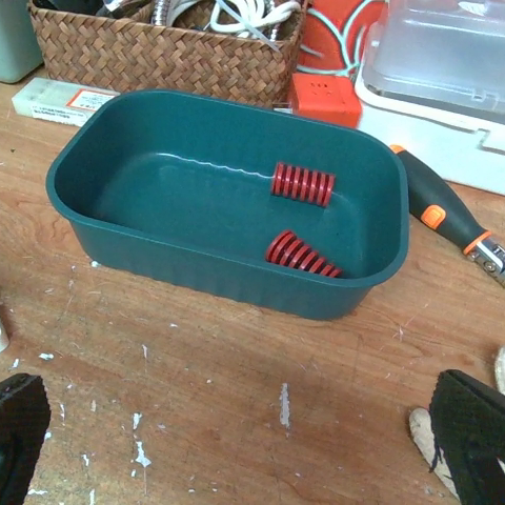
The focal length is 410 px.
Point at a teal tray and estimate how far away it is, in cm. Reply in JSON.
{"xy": [218, 264], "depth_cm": 25.9}
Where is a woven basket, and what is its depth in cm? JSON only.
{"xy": [165, 47], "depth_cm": 38.5}
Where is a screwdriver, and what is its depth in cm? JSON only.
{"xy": [459, 227], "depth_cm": 33.7}
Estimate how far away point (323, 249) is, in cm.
33.4
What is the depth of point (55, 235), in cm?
32.4
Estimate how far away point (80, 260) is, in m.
0.311
